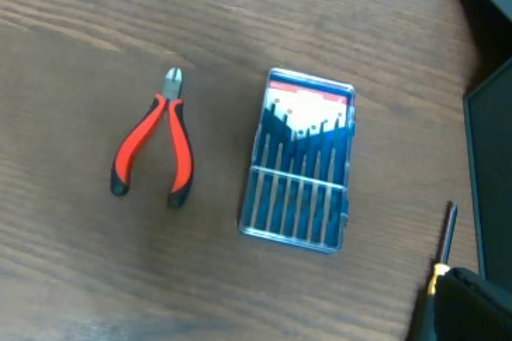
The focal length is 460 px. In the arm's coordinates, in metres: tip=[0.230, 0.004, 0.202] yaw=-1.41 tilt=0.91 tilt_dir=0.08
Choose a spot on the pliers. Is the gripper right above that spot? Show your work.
Pliers: pixel (168, 100)
Where the gripper would land: (174, 331)
Gap right in the picture ≈ -0.012 m
Gap up in the picture ≈ 0.160 m
Picture right, in the arm's axes = (cos(yaw), sin(yaw)) = (cos(-1.41), sin(-1.41)) = (0.160, -0.987)
Picture up, in the arm's axes = (-sin(yaw), cos(yaw)) = (0.987, 0.160)
Move = gap right · picture right + gap up · picture up = -0.012 · (0.160, -0.987) + 0.160 · (0.987, 0.160) = (0.156, 0.037) m
New position = tip + move = (0.230, 0.004) + (0.156, 0.037) = (0.386, 0.041) m
Distance to move = √(0.156² + 0.037²) = 0.160 m
Lined up (within 0.02 m)? 0.160 ≥ 0.02, so no
